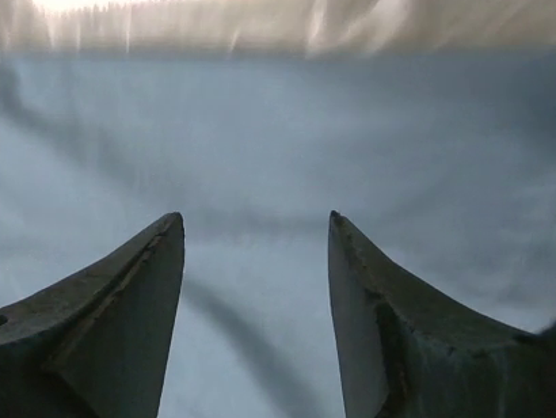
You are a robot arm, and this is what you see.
distance from camera to the spot at 38,255, in m?

0.28

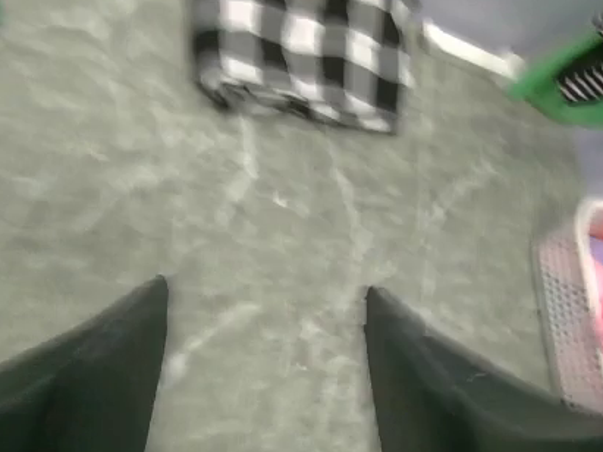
distance from camera to the spot at 493,69, in m?

0.84

